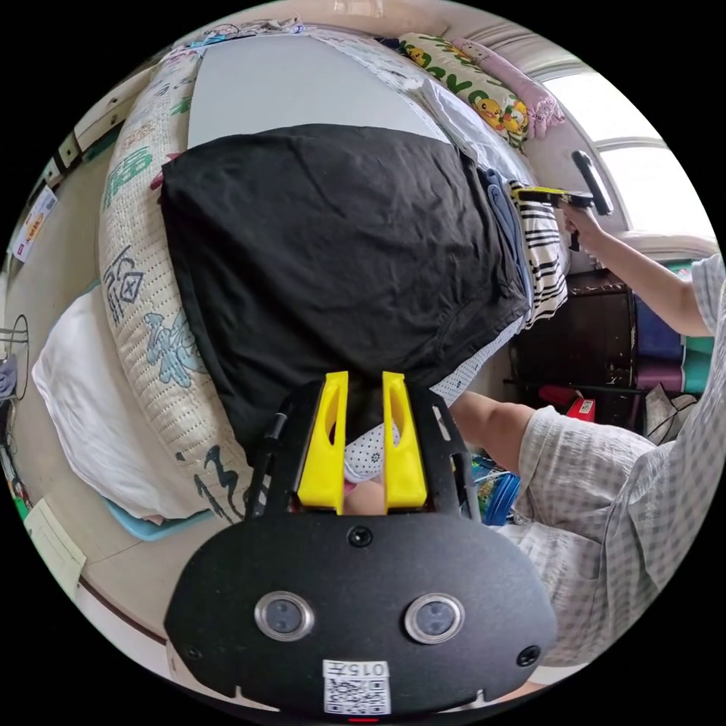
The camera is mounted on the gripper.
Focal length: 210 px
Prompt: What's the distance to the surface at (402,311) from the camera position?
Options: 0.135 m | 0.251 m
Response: 0.251 m

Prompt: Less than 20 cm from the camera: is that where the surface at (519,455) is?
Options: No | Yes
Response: No

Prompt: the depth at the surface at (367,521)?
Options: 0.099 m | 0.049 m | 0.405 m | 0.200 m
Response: 0.049 m

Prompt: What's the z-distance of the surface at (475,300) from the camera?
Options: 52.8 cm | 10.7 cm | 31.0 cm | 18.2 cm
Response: 31.0 cm

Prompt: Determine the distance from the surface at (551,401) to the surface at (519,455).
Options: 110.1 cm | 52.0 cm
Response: 110.1 cm

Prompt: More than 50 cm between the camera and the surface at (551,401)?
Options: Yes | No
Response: Yes

